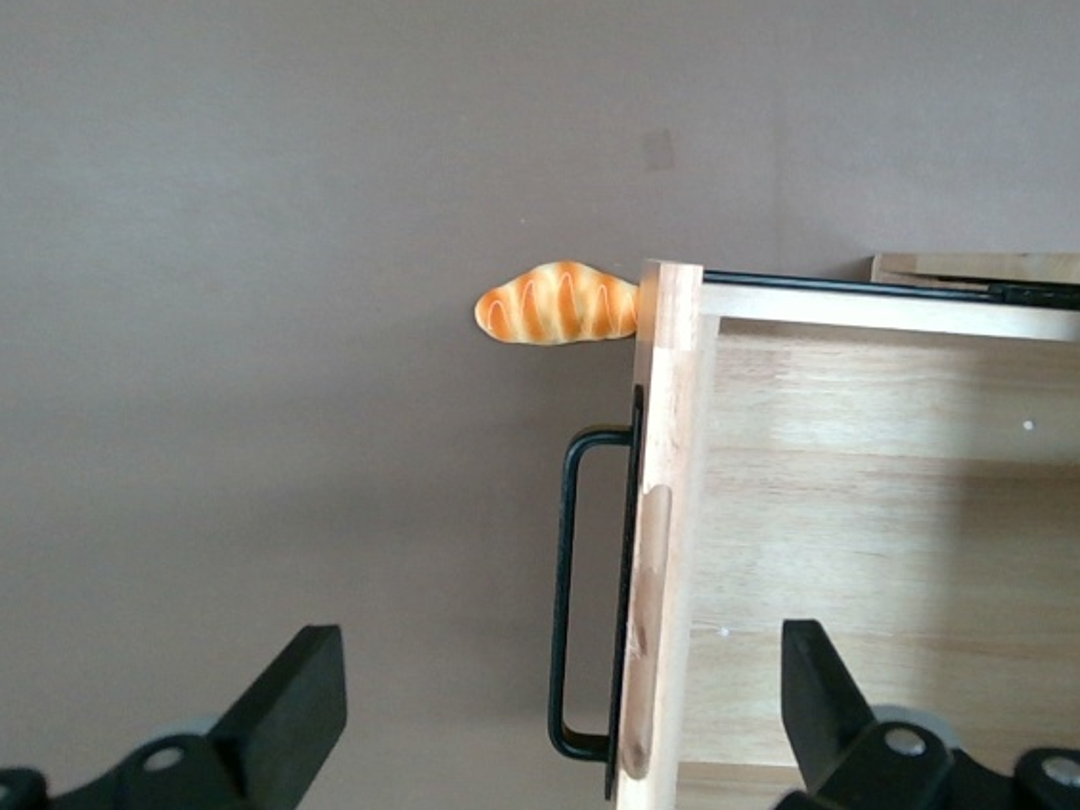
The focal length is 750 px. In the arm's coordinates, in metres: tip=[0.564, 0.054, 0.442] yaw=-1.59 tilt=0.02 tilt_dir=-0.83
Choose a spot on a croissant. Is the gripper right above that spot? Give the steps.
Croissant: at (562, 303)
Spot straight below the gripper: (586, 343)
Error right in the picture ≈ -0.018 m
Error up in the picture ≈ 0.036 m
Picture right, in the arm's axes = (cos(yaw), sin(yaw)) = (cos(-1.59), sin(-1.59)) = (-0.019, -1.000)
Picture up, in the arm's axes = (-sin(yaw), cos(yaw)) = (1.000, -0.019)
Move = error right × picture right + error up × picture up = -0.018 × (-0.019, -1.000) + 0.036 × (1.000, -0.019) = (0.036, 0.017) m
New position = tip + move = (0.564, 0.054) + (0.036, 0.017) = (0.600, 0.071) m
Length of the move = √(0.036² + 0.017²) = 0.040 m
Lined up (within 0.02 m)? 0.040 ≥ 0.02, so no
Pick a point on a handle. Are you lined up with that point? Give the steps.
Handle: at (588, 747)
Spot straight below the gripper: (586, 343)
Error right in the picture ≈ 0.001 m
Error up in the picture ≈ -0.165 m
Picture right, in the arm's axes = (cos(yaw), sin(yaw)) = (cos(-1.59), sin(-1.59)) = (-0.019, -1.000)
Picture up, in the arm's axes = (-sin(yaw), cos(yaw)) = (1.000, -0.019)
Move = error right × picture right + error up × picture up = 0.001 × (-0.019, -1.000) + (-0.165) × (1.000, -0.019) = (-0.165, 0.002) m
New position = tip + move = (0.564, 0.054) + (-0.165, 0.002) = (0.399, 0.056) m
Length of the move = √((-0.165)² + 0.002²) = 0.165 m
Lined up (within 0.02 m)? 0.165 ≥ 0.02, so no
